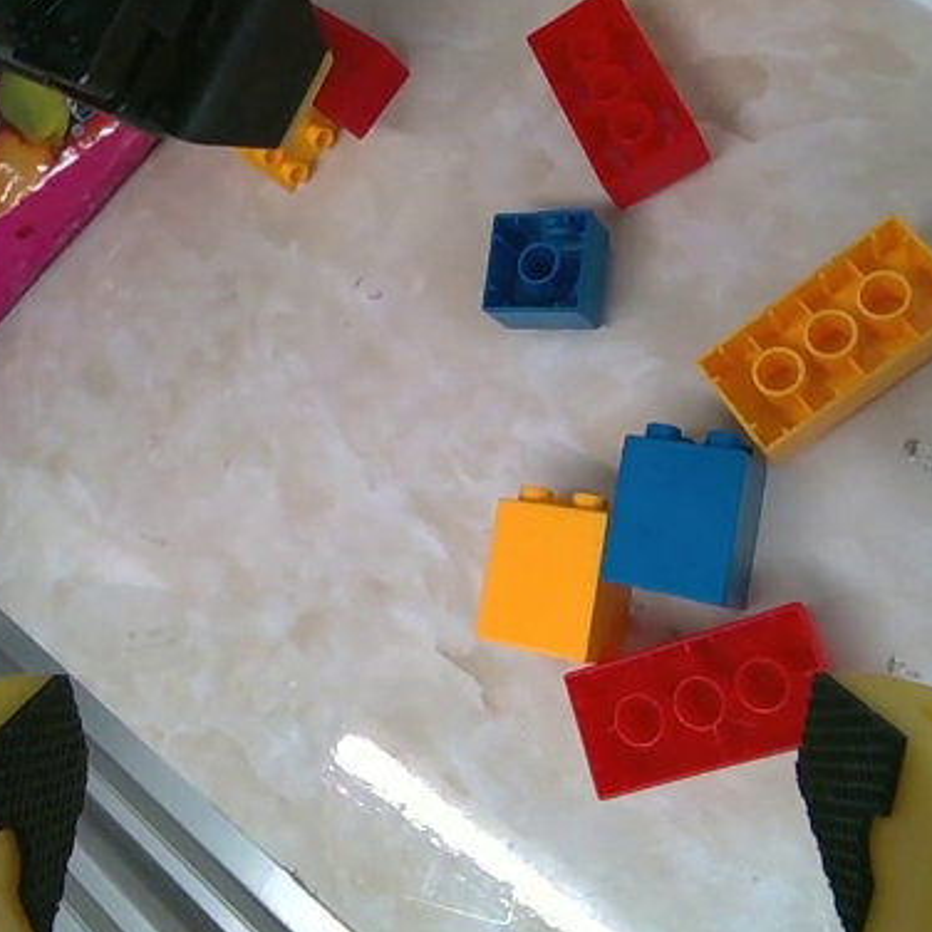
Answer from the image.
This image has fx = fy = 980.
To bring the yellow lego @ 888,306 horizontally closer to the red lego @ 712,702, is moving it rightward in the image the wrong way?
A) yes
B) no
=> A) yes
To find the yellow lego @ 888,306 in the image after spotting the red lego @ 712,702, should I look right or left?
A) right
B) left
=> A) right
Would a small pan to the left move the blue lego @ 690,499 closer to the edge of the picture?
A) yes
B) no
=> A) yes
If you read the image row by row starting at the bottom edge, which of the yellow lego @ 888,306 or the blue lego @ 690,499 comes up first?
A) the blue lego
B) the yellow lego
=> A) the blue lego
